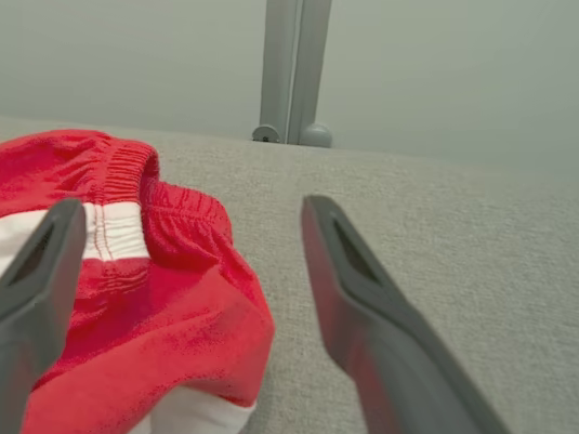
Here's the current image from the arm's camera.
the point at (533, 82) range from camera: 65.9 cm
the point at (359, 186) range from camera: 37.2 cm
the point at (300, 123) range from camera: 71.6 cm
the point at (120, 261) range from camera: 18.1 cm
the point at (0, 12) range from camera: 63.7 cm
